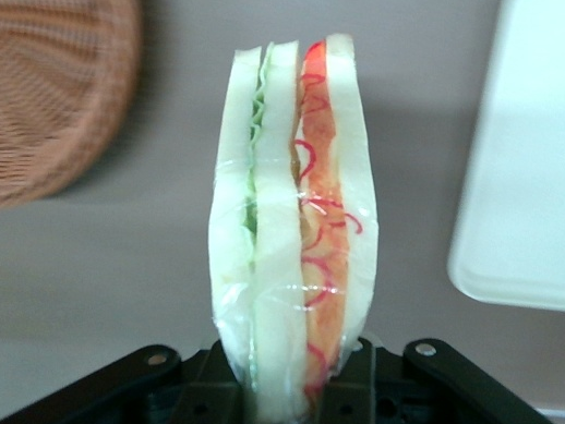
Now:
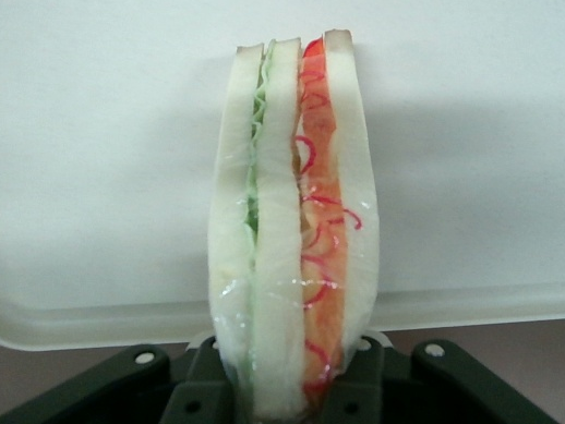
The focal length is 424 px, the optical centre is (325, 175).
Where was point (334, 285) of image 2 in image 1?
moved
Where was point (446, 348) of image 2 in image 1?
on the gripper
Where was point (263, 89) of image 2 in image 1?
moved
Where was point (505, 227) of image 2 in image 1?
out of view
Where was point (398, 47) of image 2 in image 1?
out of view
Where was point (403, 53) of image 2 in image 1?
out of view
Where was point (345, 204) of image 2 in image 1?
moved
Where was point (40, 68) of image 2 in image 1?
[561, 135]
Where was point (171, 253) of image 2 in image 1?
out of view
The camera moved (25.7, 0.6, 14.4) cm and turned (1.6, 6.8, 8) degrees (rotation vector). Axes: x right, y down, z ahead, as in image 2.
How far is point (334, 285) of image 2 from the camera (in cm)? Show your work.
Match in image 1: it moved, so can't triangulate
Depth by eye ≈ 10.7 cm
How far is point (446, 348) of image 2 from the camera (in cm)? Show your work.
Match in image 1: it moves with the camera, so can't triangulate
Depth by eye ≈ 11.2 cm
